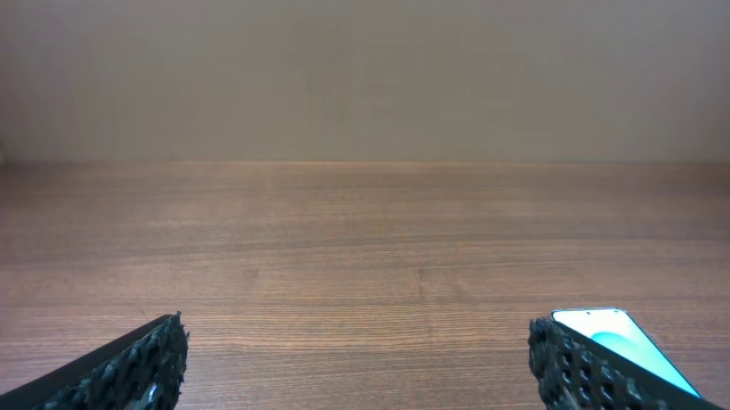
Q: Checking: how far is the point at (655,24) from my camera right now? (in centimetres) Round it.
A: roughly 54 cm
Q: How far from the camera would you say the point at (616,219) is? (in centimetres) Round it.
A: roughly 48 cm
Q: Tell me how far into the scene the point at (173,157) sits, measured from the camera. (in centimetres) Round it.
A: roughly 62 cm
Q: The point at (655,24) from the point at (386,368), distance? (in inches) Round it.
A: roughly 25 in
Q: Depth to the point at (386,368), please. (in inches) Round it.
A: roughly 11 in
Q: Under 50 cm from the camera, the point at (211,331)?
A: yes
